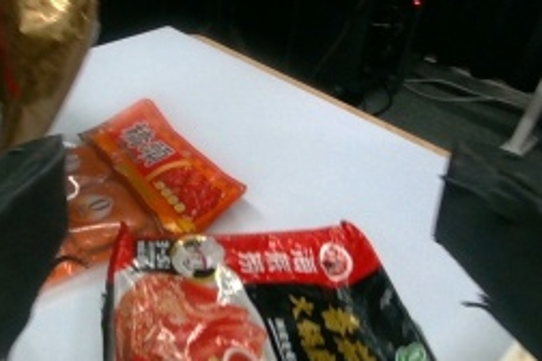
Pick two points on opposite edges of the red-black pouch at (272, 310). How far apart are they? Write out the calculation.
True size ~ 19.6 cm
Opposite edges: (104, 310), (405, 310)
Apparent size = 405 - 104 = 301 px
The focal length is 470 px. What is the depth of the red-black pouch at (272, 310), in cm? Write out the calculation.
Distance from the camera = focal length * true size / apparent size = 470 * 19.6 / 301 = 30.6 cm
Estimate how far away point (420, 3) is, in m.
1.510
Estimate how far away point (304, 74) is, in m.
1.718
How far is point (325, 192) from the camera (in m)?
0.447
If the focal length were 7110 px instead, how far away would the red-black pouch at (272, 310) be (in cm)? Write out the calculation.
Distance from the camera = focal length * true size / apparent size = 7110 * 19.6 / 301 = 463.0 cm
